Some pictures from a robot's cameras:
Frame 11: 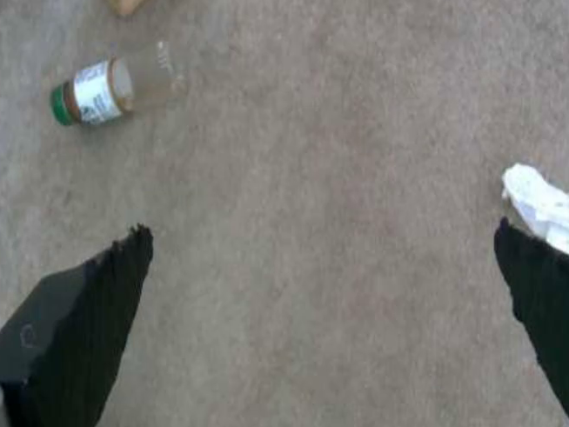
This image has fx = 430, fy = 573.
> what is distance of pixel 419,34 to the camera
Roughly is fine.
20 inches
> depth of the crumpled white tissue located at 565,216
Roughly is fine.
16 inches
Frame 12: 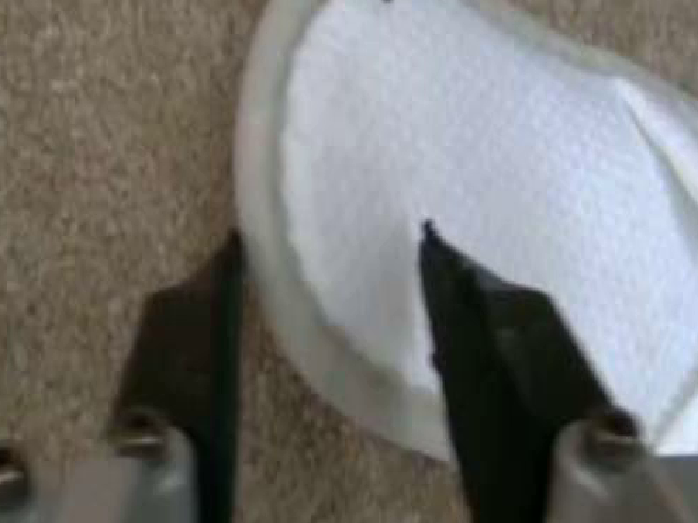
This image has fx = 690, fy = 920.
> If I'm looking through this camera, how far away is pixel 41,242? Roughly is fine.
5 inches
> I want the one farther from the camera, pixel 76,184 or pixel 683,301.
pixel 683,301
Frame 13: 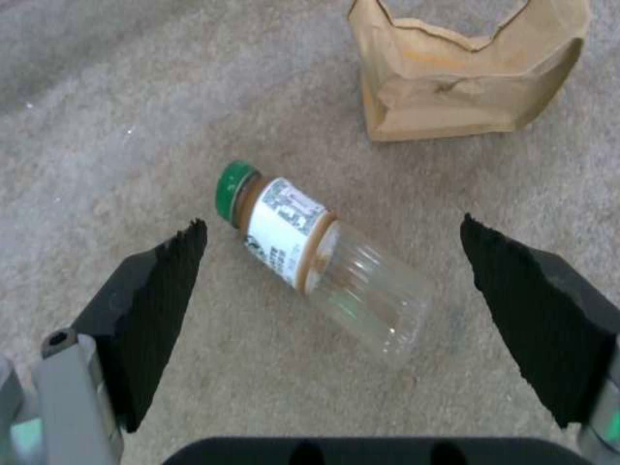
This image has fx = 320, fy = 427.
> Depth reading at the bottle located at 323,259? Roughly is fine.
9 inches
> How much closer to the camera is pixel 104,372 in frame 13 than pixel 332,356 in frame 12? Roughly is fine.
3 inches
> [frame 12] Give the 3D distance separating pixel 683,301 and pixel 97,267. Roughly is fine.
6 inches
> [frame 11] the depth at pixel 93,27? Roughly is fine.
24 inches
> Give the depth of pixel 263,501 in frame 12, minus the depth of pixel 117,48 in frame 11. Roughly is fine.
-18 inches
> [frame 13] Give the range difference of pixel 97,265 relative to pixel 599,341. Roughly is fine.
8 inches
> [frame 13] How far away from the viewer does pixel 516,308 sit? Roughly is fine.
4 inches
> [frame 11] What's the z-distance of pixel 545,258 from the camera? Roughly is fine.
4 inches
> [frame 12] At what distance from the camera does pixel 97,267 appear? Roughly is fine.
5 inches
